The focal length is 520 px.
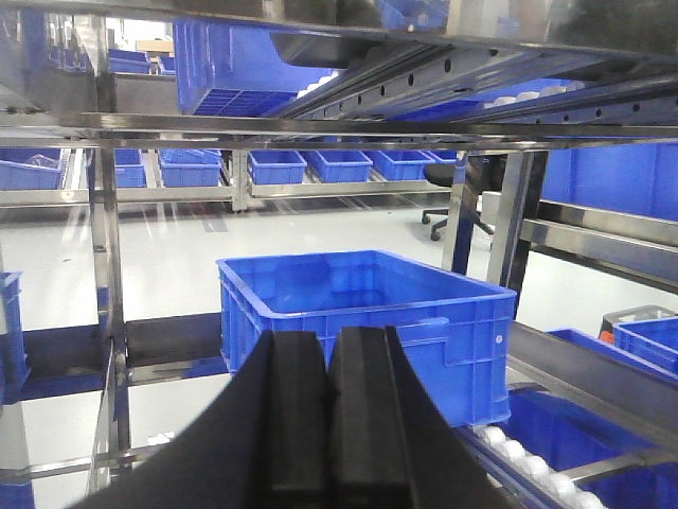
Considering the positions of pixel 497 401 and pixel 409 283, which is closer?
pixel 497 401

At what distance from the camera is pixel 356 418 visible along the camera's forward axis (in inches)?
3.43

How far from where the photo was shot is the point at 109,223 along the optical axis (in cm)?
89.3

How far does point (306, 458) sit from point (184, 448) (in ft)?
0.062

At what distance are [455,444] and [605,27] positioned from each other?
0.800 ft

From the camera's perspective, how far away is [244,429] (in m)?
0.081

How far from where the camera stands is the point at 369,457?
7.8 centimetres

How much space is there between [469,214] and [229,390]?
1.107 metres

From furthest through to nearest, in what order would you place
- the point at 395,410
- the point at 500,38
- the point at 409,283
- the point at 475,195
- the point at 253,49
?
the point at 475,195
the point at 409,283
the point at 253,49
the point at 500,38
the point at 395,410

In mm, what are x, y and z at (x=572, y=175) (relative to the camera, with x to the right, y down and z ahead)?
(482, -109, 1048)

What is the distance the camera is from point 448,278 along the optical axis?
0.806m

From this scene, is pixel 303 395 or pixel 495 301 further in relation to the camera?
pixel 495 301

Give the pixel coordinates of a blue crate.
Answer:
[360,308]

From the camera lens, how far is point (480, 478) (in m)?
0.072

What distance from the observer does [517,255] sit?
1.040 metres

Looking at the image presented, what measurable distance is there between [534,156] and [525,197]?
0.079 metres

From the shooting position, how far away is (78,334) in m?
0.946

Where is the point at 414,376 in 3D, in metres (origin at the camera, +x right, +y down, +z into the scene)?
(0.016, 0.028, 0.100)
